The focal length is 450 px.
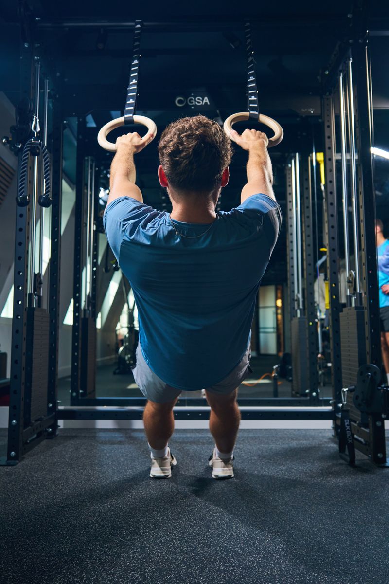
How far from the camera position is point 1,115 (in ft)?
13.5

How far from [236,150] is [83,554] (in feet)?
12.2

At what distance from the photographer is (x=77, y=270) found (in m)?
3.64

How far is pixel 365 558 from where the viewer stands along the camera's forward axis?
126cm

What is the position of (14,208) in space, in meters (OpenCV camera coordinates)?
(-1.94, -0.90, 4.81)

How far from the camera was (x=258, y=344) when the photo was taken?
1806 cm

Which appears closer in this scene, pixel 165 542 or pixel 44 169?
pixel 165 542

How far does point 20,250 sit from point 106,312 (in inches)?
368

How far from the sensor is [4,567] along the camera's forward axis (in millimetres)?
1219

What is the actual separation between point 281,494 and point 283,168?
393 cm

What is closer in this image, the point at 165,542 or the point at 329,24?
the point at 165,542

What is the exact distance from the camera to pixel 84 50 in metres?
3.26

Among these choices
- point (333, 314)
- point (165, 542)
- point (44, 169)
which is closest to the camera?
point (165, 542)

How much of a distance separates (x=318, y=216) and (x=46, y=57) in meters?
6.57

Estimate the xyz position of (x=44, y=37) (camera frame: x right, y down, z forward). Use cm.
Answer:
(-87, -148, 260)

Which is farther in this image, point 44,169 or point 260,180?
point 44,169

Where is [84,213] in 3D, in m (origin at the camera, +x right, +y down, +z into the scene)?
(-0.94, -0.68, 3.85)

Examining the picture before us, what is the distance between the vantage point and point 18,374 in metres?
2.36

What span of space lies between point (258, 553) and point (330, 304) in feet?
6.03

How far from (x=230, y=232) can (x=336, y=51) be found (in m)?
2.08

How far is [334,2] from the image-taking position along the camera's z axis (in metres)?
2.73

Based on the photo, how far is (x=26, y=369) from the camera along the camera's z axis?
2582 millimetres

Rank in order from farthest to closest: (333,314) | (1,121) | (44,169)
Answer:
(1,121) > (333,314) > (44,169)
